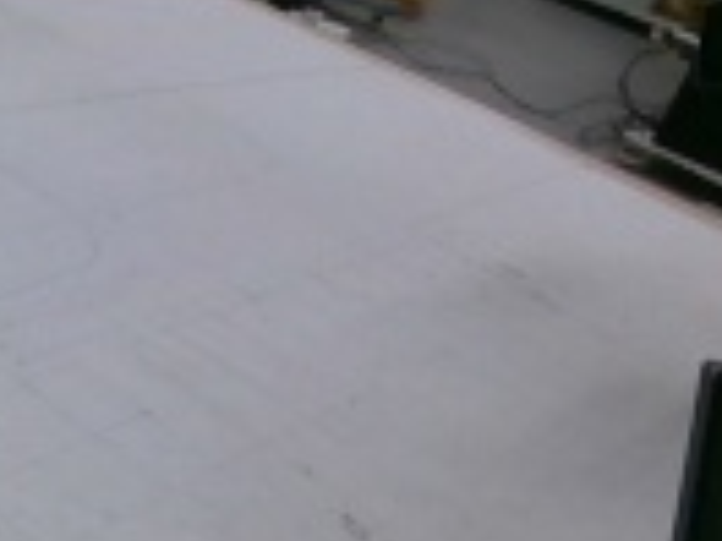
<question>does the camera sit more than 20 centimeters from the spot at pixel column 653, row 478
True or false?</question>
<answer>true</answer>
<question>The spot at pixel column 451, row 489 is how far from the camera? Roughly is fine. Tell me briefly.</question>
<answer>32 centimeters, roughly.</answer>
<question>camera to the spot at pixel column 505, row 90 distance pls
Roughly is fine. Tell me briefly.</question>
<answer>Roughly 326 centimeters from the viewpoint.</answer>
<question>Given the spot at pixel column 653, row 357 and the spot at pixel column 467, row 434, return the one farther from the camera. Tell me briefly.</question>
<answer>The spot at pixel column 653, row 357.</answer>
<question>How far does the camera sit from the spot at pixel column 123, row 221? Roughly is fine. Tell me briefly.</question>
<answer>Approximately 39 centimeters.</answer>
<question>I want to know how far the spot at pixel column 587, row 494 is from the camera. Roughly is fine. Answer in a sentence.</question>
<answer>I'd estimate 34 centimeters.</answer>
